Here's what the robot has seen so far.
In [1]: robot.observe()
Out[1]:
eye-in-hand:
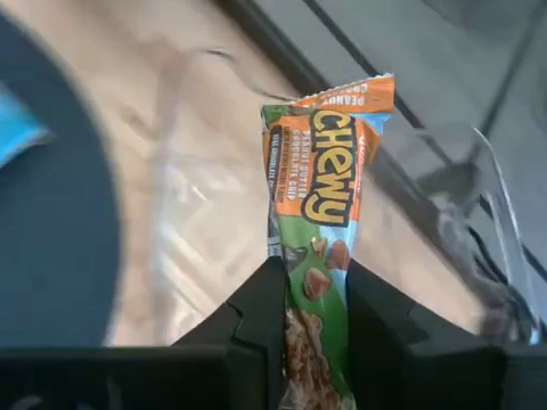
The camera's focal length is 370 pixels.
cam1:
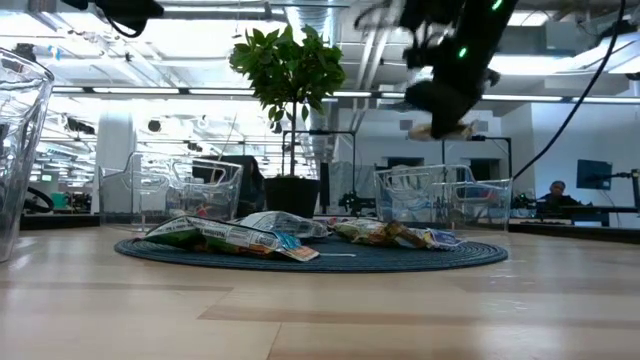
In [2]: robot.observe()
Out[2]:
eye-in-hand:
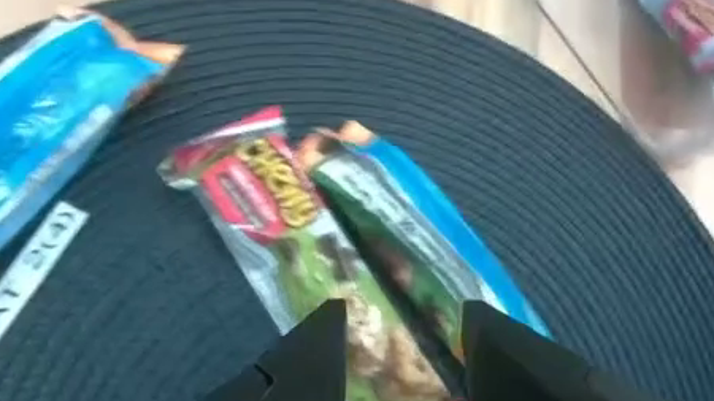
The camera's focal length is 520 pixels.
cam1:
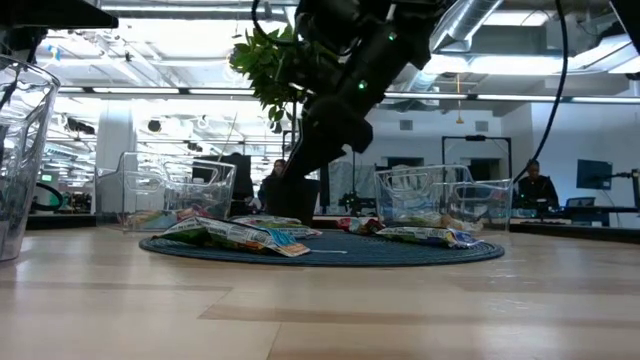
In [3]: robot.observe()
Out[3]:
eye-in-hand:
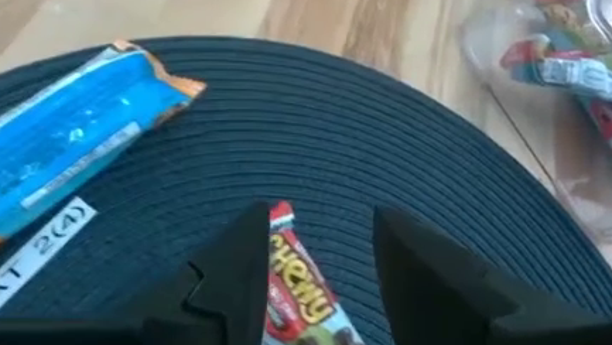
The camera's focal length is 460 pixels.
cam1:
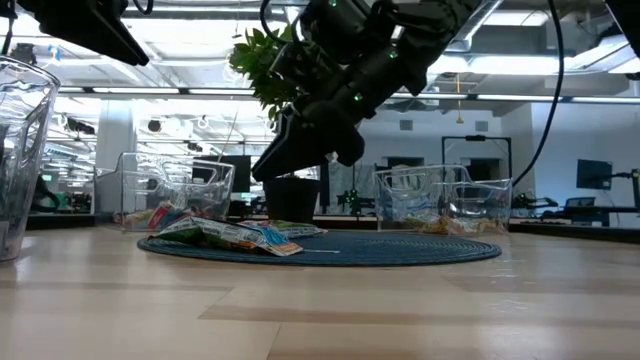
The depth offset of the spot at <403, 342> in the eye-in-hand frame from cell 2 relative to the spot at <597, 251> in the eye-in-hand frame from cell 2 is -51 mm.
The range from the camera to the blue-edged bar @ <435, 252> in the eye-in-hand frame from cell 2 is 171 mm.
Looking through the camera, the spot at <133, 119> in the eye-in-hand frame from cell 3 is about 162 mm away.
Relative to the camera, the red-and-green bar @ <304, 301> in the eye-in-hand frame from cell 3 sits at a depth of 159 mm.
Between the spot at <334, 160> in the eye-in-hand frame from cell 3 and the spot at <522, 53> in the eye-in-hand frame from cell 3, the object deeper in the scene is the spot at <522, 53> in the eye-in-hand frame from cell 3.
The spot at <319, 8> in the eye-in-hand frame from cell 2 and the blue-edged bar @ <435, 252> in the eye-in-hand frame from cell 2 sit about 112 mm from each other.
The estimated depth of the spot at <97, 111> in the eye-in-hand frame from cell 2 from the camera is 159 mm.
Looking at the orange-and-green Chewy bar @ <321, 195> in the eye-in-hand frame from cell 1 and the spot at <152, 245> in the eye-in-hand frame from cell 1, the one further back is the spot at <152, 245> in the eye-in-hand frame from cell 1.
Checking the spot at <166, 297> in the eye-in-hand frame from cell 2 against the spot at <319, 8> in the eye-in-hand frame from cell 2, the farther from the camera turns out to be the spot at <319, 8> in the eye-in-hand frame from cell 2.
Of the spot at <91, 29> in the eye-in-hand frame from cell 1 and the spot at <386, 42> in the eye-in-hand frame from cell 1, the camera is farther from the spot at <386, 42> in the eye-in-hand frame from cell 1.
